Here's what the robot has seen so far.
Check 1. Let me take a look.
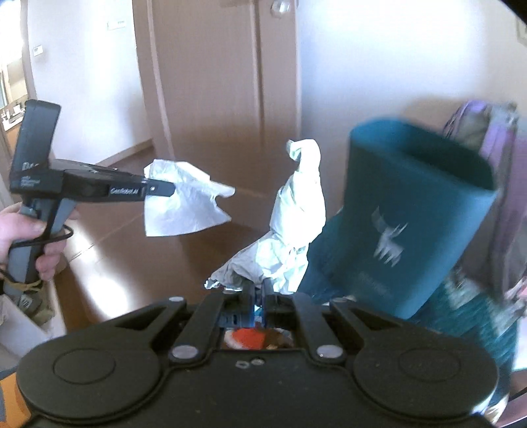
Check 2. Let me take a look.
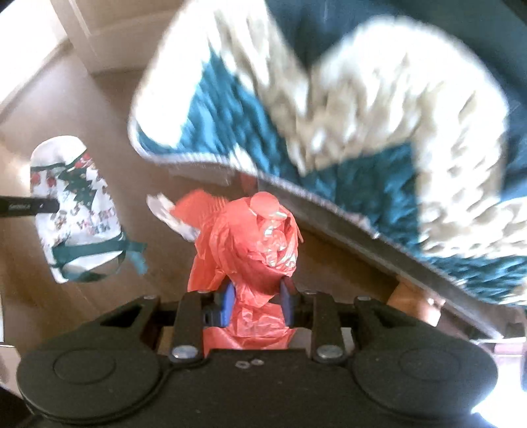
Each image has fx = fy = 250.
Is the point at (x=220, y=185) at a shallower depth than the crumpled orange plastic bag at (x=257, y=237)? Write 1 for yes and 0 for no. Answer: 0
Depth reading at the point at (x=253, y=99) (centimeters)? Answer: 16.1
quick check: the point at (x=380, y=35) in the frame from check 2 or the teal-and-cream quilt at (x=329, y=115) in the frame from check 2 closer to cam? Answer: point at (x=380, y=35) in the frame from check 2
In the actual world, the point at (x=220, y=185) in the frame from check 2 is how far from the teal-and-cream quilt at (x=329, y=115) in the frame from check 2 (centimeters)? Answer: 38.2
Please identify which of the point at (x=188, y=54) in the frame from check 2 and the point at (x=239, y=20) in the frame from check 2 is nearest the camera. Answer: point at (x=239, y=20) in the frame from check 2
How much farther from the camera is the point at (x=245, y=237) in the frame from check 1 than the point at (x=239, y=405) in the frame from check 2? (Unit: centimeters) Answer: 110.5
